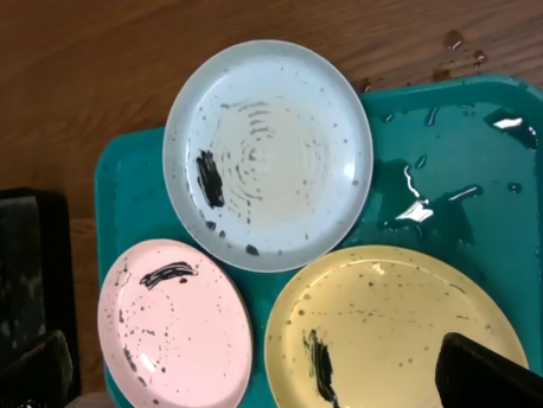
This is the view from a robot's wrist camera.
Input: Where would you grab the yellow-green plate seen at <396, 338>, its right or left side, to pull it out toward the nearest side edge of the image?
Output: right
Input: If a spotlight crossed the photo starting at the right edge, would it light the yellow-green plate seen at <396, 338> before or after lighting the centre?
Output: before
